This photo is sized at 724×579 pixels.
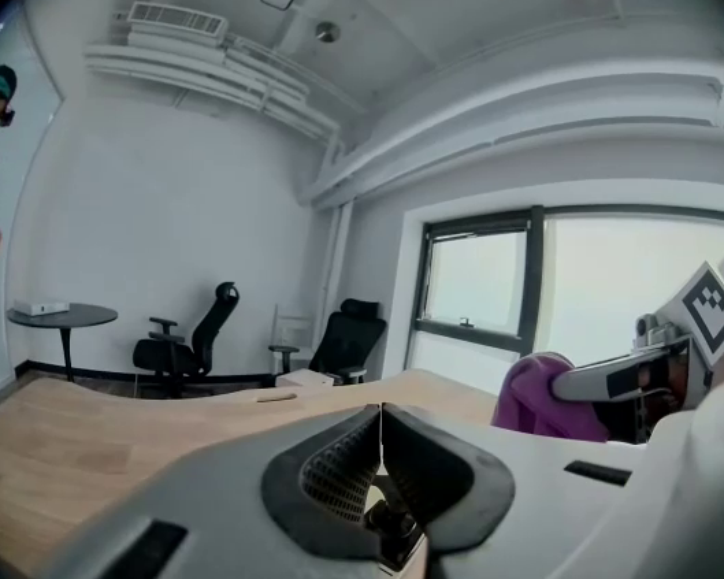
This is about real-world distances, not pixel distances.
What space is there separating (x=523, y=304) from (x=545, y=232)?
490 millimetres

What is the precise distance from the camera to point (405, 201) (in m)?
1.618

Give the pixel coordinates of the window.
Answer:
(478,279)

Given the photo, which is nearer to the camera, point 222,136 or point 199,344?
point 199,344

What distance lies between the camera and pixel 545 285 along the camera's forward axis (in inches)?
38.97

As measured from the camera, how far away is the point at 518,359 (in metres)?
1.058

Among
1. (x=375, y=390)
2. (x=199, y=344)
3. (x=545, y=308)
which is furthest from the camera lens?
(x=199, y=344)

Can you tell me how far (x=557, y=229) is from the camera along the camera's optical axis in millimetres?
977

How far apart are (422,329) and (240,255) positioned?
180.7 centimetres

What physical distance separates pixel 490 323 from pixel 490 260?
0.453 meters

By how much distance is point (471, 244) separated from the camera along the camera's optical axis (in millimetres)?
1466

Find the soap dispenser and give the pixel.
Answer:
(392, 526)

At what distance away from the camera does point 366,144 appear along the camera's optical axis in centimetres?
125.9

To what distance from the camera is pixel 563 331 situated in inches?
35.42

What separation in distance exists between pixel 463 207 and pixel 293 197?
5.646 feet

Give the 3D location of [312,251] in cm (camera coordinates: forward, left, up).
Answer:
(229.1, 55.2, 43.2)

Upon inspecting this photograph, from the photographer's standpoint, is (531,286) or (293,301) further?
(293,301)

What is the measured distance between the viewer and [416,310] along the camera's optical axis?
1703mm

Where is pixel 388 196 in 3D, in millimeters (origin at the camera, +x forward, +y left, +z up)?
(1803, -230, 853)
